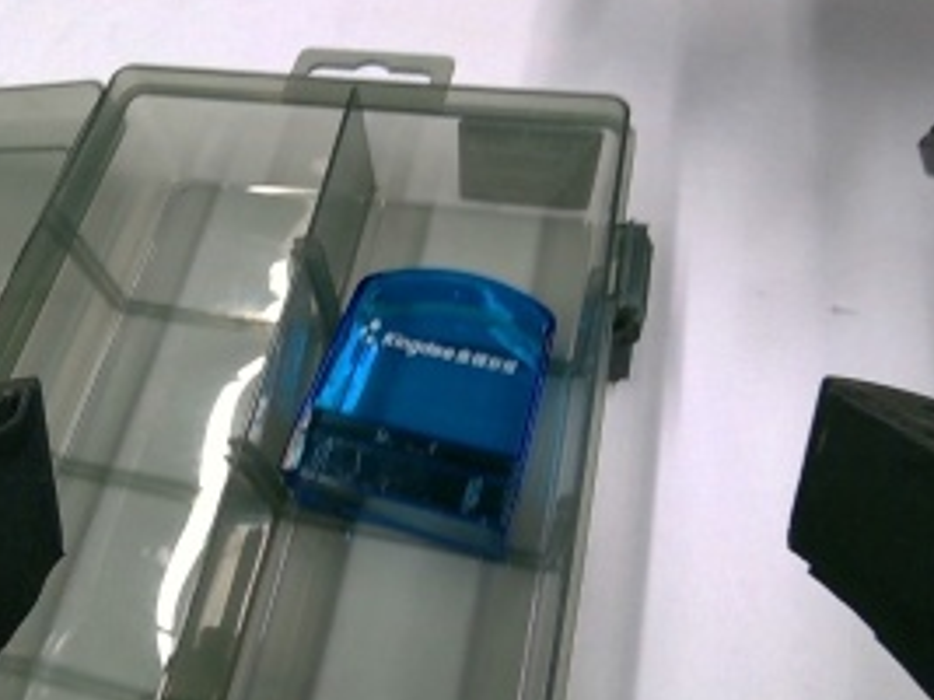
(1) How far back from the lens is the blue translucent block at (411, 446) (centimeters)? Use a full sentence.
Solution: The camera is separated from the blue translucent block at (411, 446) by 16.0 centimeters.
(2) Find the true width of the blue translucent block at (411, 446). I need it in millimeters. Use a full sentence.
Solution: The estimated width of the blue translucent block at (411, 446) is 47 millimeters.
